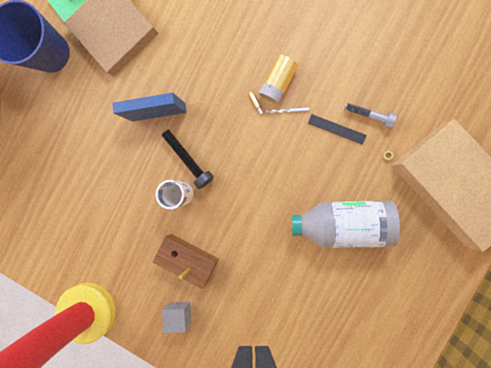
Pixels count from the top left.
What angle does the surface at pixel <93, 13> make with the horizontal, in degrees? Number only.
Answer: 0
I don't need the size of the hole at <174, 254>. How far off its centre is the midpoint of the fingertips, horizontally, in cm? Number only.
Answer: 15.1
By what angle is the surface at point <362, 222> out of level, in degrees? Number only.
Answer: 9
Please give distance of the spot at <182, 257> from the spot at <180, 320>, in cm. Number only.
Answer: 9.0
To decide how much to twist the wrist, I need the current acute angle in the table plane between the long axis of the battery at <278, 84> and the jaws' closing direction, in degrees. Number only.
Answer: 61
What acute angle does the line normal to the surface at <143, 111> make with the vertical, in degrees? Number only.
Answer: 88
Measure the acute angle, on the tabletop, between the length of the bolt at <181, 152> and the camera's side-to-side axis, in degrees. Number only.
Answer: 51
